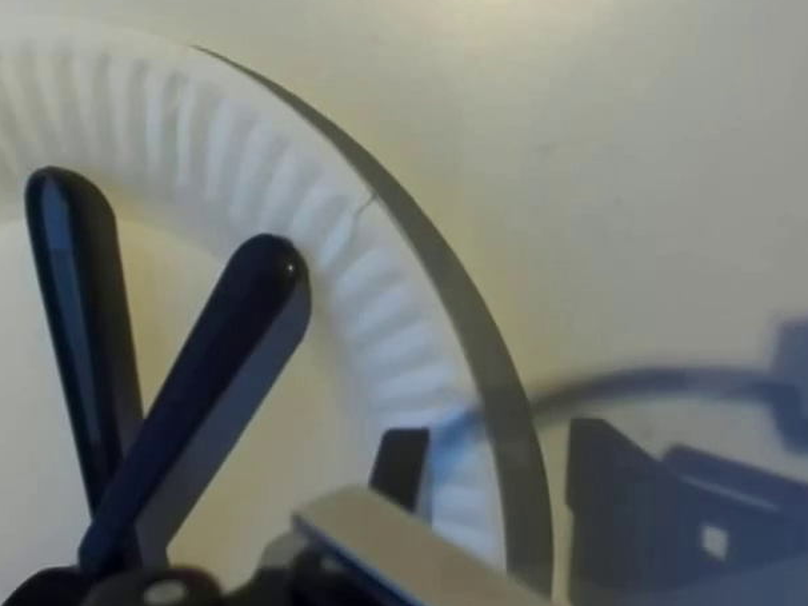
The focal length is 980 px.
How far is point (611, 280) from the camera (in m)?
0.206
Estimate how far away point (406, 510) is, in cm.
12.1
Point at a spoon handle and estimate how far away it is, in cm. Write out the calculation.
Position in the image: (255, 314)
Edge pixels: (159, 392), (239, 435)
Size in the image = sqrt((239 - 159)^2 + (435 - 392)^2) = 91 px
True size: about 2.1 cm
Distance = focal length * true size / size in the image = 980 * 2.1 / 91 = 22.6 cm
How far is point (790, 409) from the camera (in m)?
0.202
